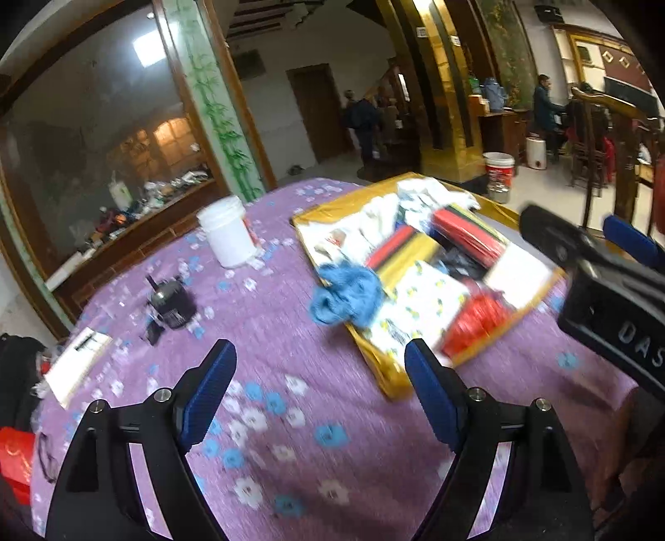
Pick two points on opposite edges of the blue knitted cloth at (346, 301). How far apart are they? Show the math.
Physical size ≈ 4.3 cm
Endpoints: (341, 323), (356, 263)
Apparent size = √((356 − 341)² + (323 − 263)²) = 62 px
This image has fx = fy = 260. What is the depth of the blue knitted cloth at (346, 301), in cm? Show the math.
Depth = focal length × physical size ÷ apparent size = 260 × 4.3 ÷ 62 = 18.0 cm
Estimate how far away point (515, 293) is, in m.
0.173
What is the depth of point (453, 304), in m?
0.156
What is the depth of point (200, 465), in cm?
15.5
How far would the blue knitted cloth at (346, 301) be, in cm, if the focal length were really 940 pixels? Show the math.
Depth = focal length × physical size ÷ apparent size = 940 × 4.3 ÷ 62 = 65.2 cm
